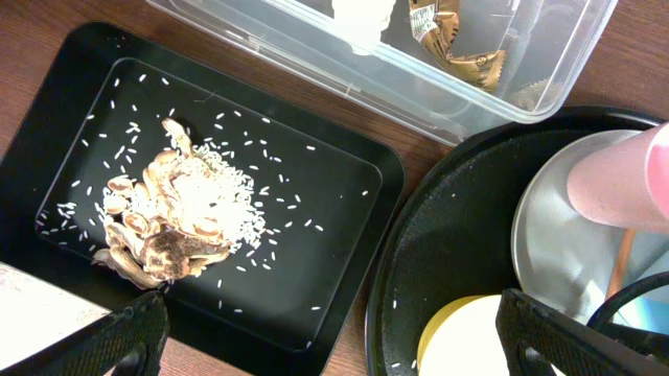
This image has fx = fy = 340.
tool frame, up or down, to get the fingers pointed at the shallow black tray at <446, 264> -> down
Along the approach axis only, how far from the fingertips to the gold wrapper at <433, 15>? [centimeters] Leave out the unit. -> 22.8
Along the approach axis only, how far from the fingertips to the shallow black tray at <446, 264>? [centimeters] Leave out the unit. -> 15.7
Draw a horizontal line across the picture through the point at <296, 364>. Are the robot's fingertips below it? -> no
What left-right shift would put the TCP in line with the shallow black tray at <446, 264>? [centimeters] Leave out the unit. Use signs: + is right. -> 9.4
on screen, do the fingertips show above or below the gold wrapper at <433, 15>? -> below
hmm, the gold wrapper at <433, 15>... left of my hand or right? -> right
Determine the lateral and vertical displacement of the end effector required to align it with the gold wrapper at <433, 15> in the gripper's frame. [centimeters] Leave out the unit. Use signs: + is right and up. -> [7.7, 7.8]
